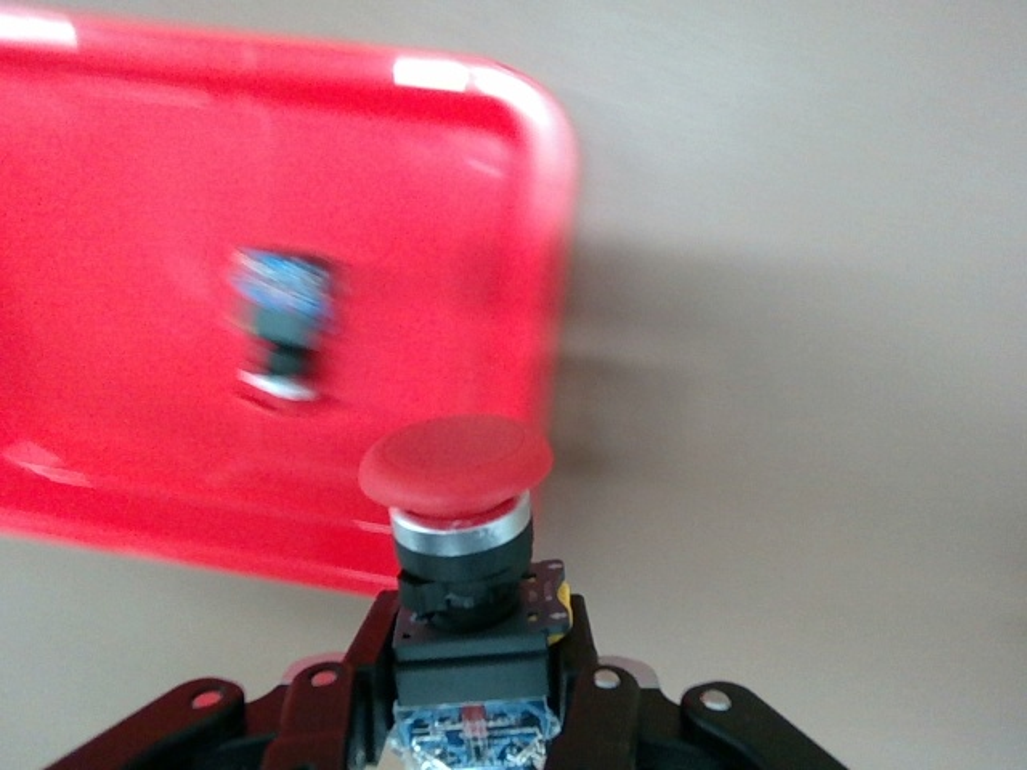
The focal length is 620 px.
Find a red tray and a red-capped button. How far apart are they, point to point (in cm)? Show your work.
Red tray: pixel (162, 151), depth ≈ 29.3 cm
Red-capped button: pixel (443, 469), depth ≈ 13.7 cm
Gap across the image ≈ 20.1 cm
Depth gap = 29.3 - 13.7 = 15.6 cm
Straight-line distance = √(gap across the image² + depth gap²) = √(20.1² + 15.6²) = 25.4 cm
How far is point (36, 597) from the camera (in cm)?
41.6
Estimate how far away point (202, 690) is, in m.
0.11
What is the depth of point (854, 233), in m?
0.27
